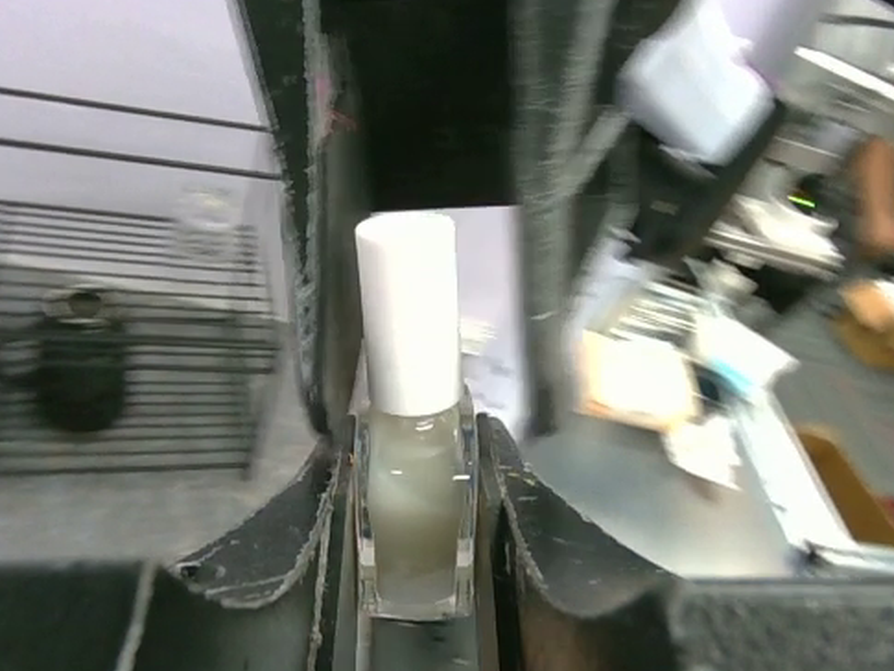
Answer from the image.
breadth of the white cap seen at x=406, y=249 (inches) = 0.6
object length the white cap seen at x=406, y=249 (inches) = 1.3
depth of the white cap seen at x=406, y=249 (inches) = 4.3
